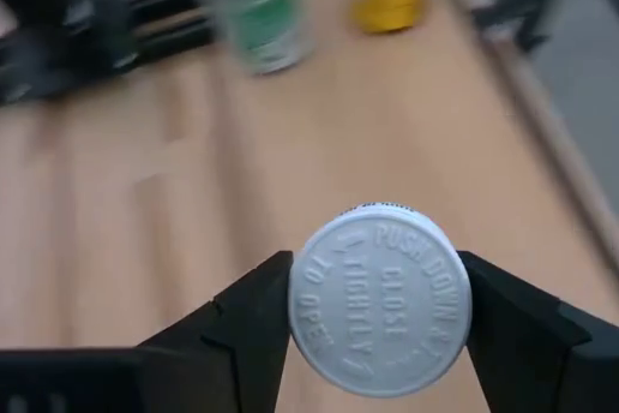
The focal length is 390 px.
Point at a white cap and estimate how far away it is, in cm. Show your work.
Location: (379, 304)
Endpoints: (337, 219), (421, 388)
Span in the image = √((421 - 337)² + (388 - 219)²) = 189 px
Physical span ≈ 4.4 cm
Distance from the camera = focal length · physical span / span in the image = 390 · 4.4 / 189 = 9.1 cm
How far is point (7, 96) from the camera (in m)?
0.395
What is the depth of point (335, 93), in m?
0.315
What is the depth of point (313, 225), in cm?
27.7
